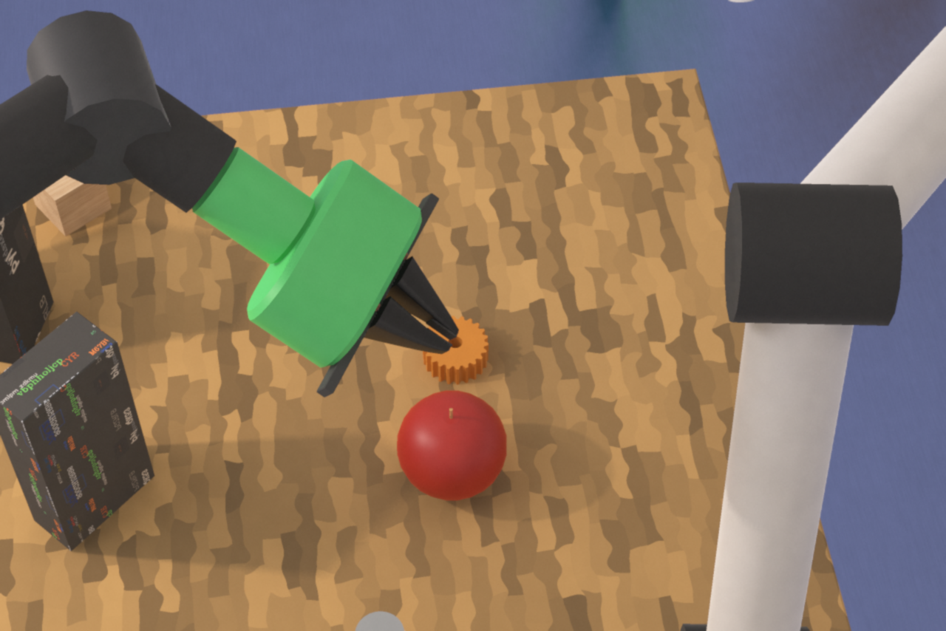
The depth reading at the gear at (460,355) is 1.40 meters.
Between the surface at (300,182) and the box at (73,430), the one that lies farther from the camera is the surface at (300,182).
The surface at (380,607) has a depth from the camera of 1.30 meters.
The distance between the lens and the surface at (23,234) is 1.37 meters.
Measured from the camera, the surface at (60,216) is 1.48 meters away.
